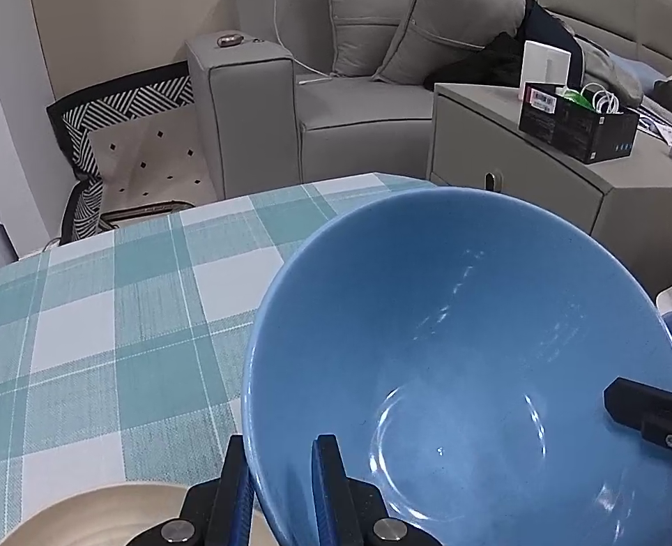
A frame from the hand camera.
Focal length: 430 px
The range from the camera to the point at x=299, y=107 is 1035 millimetres.
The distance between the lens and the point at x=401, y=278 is 182 millimetres.
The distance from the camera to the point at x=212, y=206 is 450 millimetres.
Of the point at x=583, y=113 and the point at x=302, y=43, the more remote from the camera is the point at x=302, y=43.
